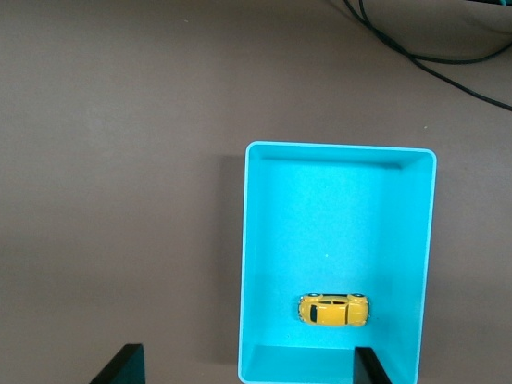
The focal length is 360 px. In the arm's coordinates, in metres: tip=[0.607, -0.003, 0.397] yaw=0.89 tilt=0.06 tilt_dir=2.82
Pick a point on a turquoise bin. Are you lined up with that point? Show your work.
Turquoise bin: pixel (338, 215)
Going straight down, the gripper lands at: (271, 246)
Offset right in the image ≈ 0.104 m
Offset up in the image ≈ 0.045 m
Image right, in the arm's axes = (cos(yaw), sin(yaw)) = (cos(0.89), sin(0.89)) = (0.629, 0.777)
Image up, in the arm's axes = (-sin(yaw), cos(yaw)) = (-0.777, 0.629)
Move = offset right × image right + offset up × image up = 0.104 × (0.629, 0.777) + 0.045 × (-0.777, 0.629) = (0.030, 0.109) m
Target = tip + move = (0.607, -0.003) + (0.030, 0.109) = (0.637, 0.106) m
Distance to move = √(0.030² + 0.109²) = 0.113 m
Lined up (within 0.02 m)? 0.113 ≥ 0.02, so no
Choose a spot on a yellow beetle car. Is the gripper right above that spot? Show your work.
Yellow beetle car: pixel (323, 310)
Going straight down, the gripper lands at: (271, 246)
Offset right in the image ≈ 0.077 m
Offset up in the image ≈ -0.095 m
Image right, in the arm's axes = (cos(yaw), sin(yaw)) = (cos(0.89), sin(0.89)) = (0.629, 0.777)
Image up, in the arm's axes = (-sin(yaw), cos(yaw)) = (-0.777, 0.629)
Move = offset right × image right + offset up × image up = 0.077 × (0.629, 0.777) + (-0.095) × (-0.777, 0.629) = (0.122, 0.000) m
Target = tip + move = (0.607, -0.003) + (0.122, 0.000) = (0.729, -0.003) m
Distance to move = √(0.122² + 0.000²) = 0.122 m
Lined up (within 0.02 m)? 0.122 ≥ 0.02, so no
